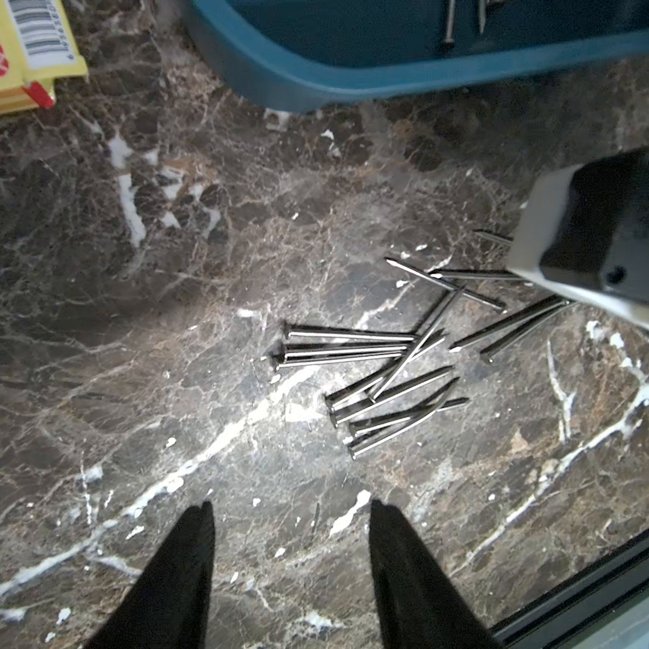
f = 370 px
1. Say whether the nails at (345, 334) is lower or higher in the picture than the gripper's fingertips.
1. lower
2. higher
2. higher
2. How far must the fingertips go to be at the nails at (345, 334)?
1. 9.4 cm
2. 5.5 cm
1. 9.4 cm
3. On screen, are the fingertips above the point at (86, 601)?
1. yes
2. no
1. yes
